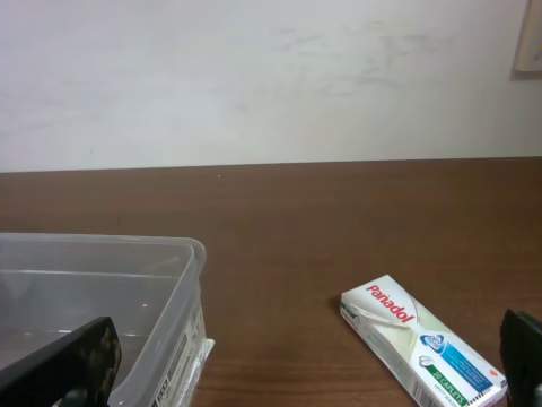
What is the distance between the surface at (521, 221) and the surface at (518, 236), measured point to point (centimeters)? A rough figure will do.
Straight line: 4 centimeters.
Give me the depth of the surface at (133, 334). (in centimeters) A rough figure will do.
32 centimeters.
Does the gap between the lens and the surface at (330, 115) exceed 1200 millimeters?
No.
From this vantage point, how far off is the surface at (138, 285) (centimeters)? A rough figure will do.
Somewhere near 28 centimeters.
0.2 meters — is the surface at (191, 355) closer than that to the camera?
No.
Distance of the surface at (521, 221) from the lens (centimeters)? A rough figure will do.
Its depth is about 43 centimeters.
